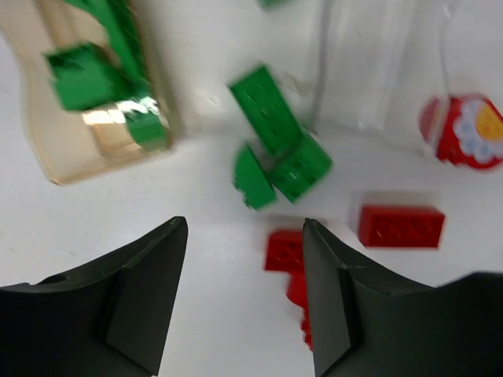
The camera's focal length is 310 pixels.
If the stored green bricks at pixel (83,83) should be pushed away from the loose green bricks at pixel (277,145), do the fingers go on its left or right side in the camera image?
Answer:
Right.
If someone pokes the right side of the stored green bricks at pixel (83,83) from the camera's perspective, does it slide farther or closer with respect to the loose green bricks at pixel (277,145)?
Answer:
Farther.
